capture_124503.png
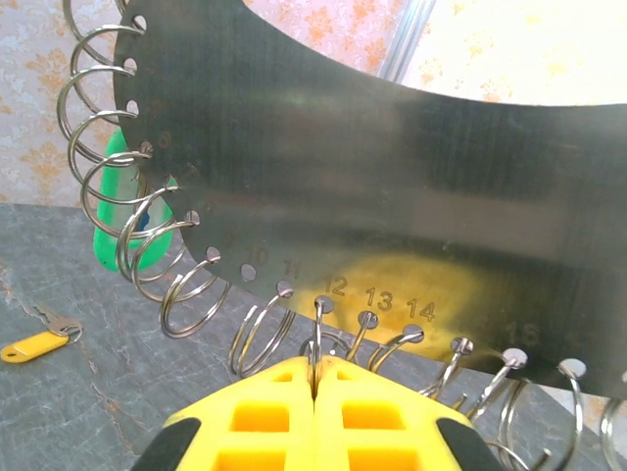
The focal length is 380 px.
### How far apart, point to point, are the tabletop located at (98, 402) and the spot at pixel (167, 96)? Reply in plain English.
It comes to 0.286 m.

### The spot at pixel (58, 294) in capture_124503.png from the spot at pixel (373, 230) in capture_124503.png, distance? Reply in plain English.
Close to 0.391 m.

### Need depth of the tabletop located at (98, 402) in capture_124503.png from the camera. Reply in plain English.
I'd say 0.288 m.

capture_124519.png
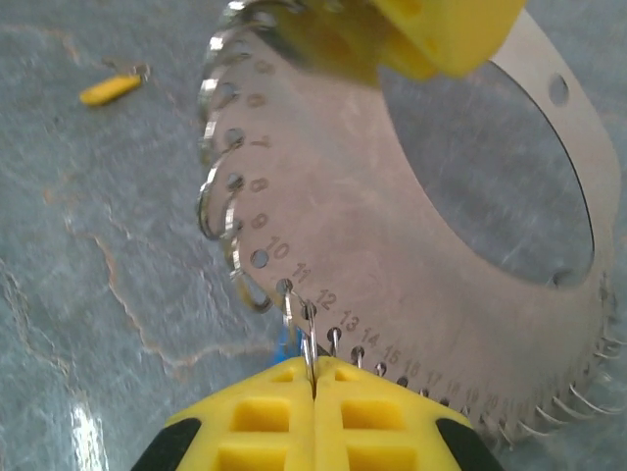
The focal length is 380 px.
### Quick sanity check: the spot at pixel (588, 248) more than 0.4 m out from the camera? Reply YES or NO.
NO

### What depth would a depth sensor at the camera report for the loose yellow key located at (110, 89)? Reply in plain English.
0.283 m, roughly.

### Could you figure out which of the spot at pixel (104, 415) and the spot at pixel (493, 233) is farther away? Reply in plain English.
The spot at pixel (493, 233).

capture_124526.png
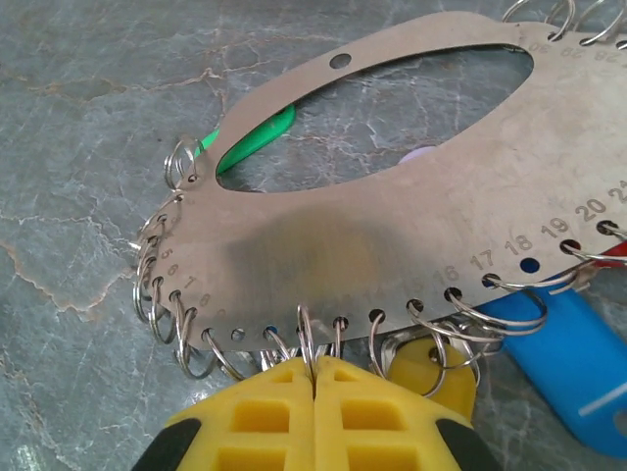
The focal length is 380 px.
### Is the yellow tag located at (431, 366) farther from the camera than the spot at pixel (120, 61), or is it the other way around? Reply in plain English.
The spot at pixel (120, 61) is deeper.

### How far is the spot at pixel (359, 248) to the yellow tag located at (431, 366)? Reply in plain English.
My estimate is 0.036 m.

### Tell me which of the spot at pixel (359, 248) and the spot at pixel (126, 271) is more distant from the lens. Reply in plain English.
Probably the spot at pixel (126, 271).

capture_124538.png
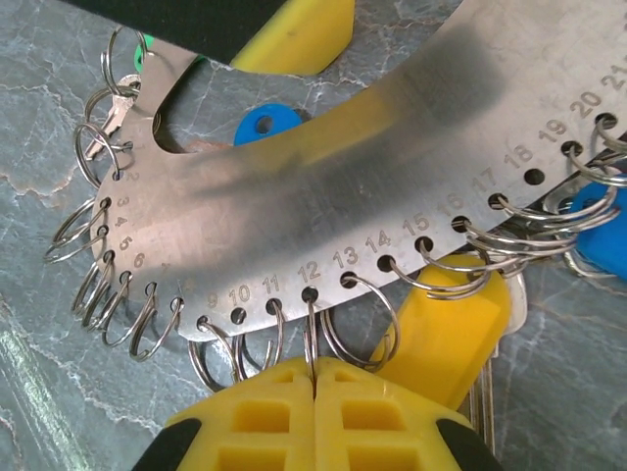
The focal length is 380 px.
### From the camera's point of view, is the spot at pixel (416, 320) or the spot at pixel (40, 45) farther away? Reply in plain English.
I think the spot at pixel (40, 45).

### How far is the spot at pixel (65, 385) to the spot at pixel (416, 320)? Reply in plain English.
roughly 0.110 m

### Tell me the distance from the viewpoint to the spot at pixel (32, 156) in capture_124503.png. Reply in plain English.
The depth is 0.522 m.

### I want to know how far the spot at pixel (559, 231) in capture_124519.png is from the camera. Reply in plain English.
Roughly 0.204 m from the viewpoint.

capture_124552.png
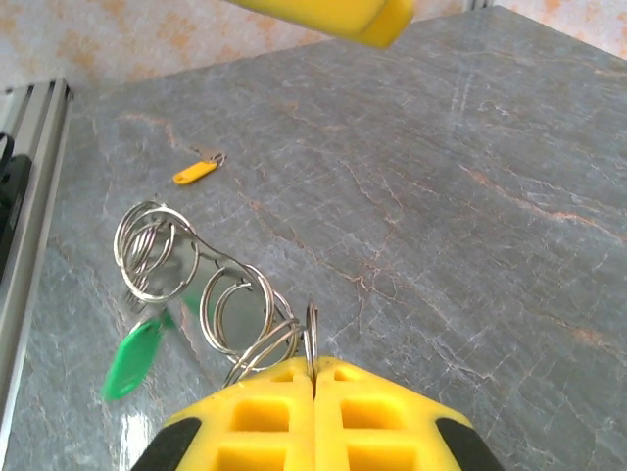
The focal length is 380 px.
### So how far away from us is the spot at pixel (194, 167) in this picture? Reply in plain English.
Roughly 0.393 m from the viewpoint.

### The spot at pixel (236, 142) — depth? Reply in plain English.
0.427 m.

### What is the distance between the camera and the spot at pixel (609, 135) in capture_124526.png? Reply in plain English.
Roughly 0.100 m from the viewpoint.

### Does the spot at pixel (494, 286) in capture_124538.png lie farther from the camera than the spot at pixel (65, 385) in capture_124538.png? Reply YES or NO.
NO

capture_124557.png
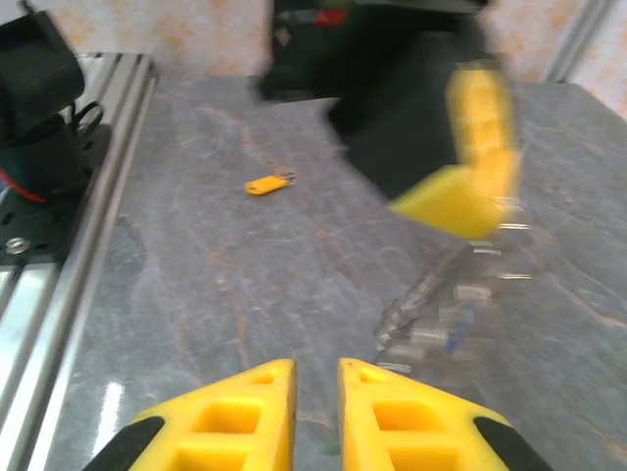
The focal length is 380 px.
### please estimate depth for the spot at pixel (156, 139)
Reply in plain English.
The camera is 0.449 m from the spot at pixel (156, 139).

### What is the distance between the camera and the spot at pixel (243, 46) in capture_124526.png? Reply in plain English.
I'd say 0.189 m.

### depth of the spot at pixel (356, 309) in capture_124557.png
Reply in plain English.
Somewhere near 0.312 m.

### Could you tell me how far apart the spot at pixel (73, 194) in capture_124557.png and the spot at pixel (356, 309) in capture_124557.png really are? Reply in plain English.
Close to 0.283 m.

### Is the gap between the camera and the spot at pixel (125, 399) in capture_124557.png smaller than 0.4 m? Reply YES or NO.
YES

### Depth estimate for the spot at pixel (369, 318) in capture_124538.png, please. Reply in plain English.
The spot at pixel (369, 318) in capture_124538.png sits about 0.098 m away.

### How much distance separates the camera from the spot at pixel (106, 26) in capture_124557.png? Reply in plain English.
Around 0.563 m.

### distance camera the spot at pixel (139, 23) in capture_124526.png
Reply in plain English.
It's 0.236 m away.

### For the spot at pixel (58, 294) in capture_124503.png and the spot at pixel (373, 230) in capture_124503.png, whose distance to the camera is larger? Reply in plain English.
The spot at pixel (58, 294) in capture_124503.png, by depth.

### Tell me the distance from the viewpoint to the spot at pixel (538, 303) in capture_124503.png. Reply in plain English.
That's 0.079 m.

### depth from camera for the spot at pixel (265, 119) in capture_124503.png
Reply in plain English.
Roughly 0.087 m from the viewpoint.

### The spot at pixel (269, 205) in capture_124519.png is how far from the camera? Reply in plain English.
0.097 m from the camera.

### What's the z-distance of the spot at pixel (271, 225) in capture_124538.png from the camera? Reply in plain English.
Depth: 0.103 m.

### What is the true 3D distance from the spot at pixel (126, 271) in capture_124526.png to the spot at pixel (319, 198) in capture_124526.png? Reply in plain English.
Just about 0.090 m.

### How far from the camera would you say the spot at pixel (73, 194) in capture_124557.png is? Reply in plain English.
Close to 0.358 m.

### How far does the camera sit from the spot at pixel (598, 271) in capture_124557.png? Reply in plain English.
Estimated at 0.365 m.

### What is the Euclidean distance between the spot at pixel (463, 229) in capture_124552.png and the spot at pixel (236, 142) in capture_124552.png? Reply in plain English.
approx 0.258 m

